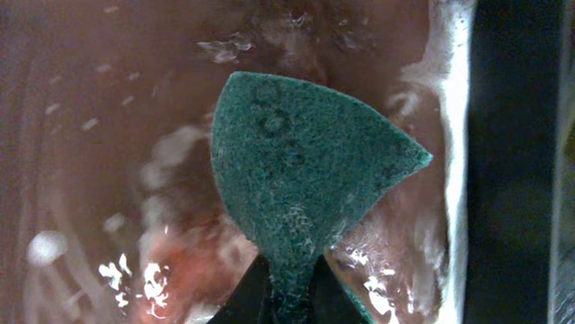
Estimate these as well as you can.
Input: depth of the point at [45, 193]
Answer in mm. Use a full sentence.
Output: In camera coordinates, the point at [45, 193] has a depth of 97 mm.
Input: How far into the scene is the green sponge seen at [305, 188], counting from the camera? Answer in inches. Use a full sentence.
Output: The green sponge seen at [305, 188] is at a depth of 3.1 in.
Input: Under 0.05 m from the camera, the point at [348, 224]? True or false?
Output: False
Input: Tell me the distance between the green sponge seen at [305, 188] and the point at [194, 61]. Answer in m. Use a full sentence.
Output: The segment joining the green sponge seen at [305, 188] and the point at [194, 61] has a length of 0.060 m.
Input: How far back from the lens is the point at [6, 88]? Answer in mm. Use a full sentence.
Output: Measured from the camera, the point at [6, 88] is 94 mm away.
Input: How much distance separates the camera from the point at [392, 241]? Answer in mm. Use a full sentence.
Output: The camera is separated from the point at [392, 241] by 108 mm.
